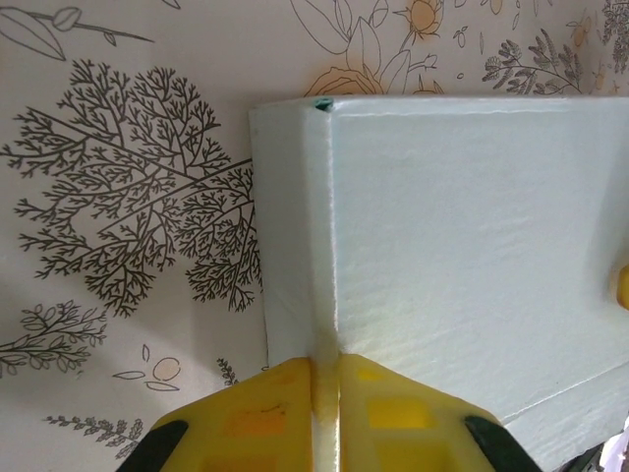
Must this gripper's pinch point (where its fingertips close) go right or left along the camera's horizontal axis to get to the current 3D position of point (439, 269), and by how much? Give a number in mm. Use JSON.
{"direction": "right", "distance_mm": 39}

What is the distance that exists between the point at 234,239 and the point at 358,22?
0.079 m

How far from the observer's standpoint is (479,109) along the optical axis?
0.120 m

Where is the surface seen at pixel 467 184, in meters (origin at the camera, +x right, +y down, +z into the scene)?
(0.049, -0.017, 0.125)

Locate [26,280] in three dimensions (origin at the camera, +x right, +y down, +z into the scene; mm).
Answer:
(-63, 10, 82)

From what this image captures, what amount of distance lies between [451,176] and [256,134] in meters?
0.062

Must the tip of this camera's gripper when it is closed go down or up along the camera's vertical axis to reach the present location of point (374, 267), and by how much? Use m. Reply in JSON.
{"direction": "up", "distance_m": 0.025}

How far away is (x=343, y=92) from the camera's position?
0.123m

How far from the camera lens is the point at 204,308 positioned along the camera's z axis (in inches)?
4.33

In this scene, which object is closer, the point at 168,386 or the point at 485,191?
the point at 168,386

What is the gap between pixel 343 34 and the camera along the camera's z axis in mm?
118

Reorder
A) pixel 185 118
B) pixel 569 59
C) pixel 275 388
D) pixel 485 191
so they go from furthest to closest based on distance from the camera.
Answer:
pixel 569 59, pixel 485 191, pixel 185 118, pixel 275 388

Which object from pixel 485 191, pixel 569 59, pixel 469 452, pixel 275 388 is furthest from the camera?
pixel 569 59

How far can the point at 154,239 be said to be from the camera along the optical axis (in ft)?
0.319

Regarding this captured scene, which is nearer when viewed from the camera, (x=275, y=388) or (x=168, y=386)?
(x=275, y=388)

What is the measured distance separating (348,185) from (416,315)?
0.052 meters

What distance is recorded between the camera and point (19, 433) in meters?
0.088

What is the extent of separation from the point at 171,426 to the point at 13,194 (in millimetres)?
57

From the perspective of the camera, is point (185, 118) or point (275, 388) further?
point (185, 118)

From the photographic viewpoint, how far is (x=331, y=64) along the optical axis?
11.8cm

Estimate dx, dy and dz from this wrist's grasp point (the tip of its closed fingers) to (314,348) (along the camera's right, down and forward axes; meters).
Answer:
(-0.003, -0.006, 0.004)

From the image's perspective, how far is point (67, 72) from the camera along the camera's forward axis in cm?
7.9

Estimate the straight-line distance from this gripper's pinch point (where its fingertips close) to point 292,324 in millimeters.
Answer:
19

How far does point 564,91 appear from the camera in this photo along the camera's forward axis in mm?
218

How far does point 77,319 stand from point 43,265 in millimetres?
15

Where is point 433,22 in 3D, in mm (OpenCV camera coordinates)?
(43, -80, 141)

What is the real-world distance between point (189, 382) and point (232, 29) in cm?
9.8
